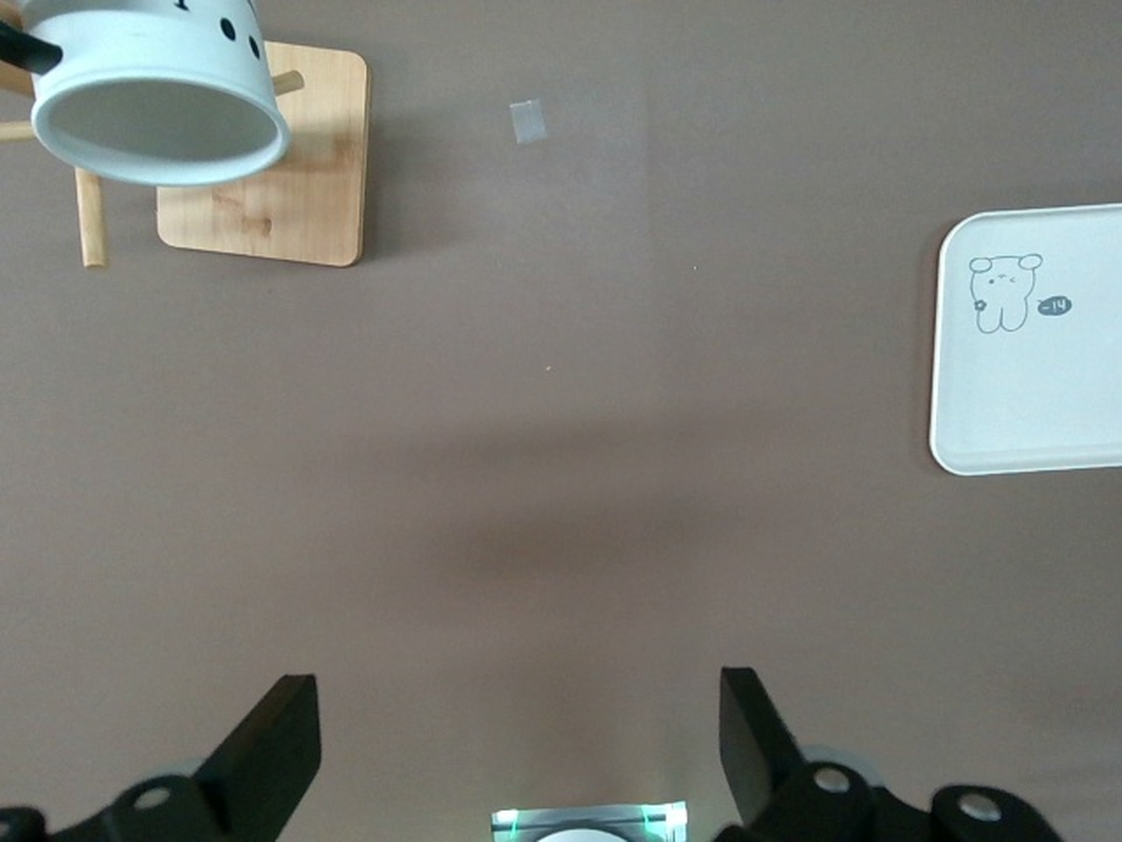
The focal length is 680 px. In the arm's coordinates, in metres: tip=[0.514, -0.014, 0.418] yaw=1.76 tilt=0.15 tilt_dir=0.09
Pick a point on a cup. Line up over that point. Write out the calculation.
Cup: at (142, 78)
Spot straight below the gripper: (561, 382)
Gap right in the image ≈ -0.148 m
Gap up in the image ≈ 0.171 m
Image right, in the arm's axes = (cos(yaw), sin(yaw)) = (cos(1.76), sin(1.76)) = (-0.188, 0.982)
Image up, in the arm's axes = (-sin(yaw), cos(yaw)) = (-0.982, -0.188)
Move = gap right × image right + gap up × image up = -0.148 × (-0.188, 0.982) + 0.171 × (-0.982, -0.188) = (-0.140, -0.177) m
Goal = tip + move = (0.514, -0.014) + (-0.140, -0.177) = (0.374, -0.191) m
Distance to move = √((-0.140)² + (-0.177)²) = 0.226 m
Lined up to begin with (within 0.02 m)? 0.226 ≥ 0.02, so no
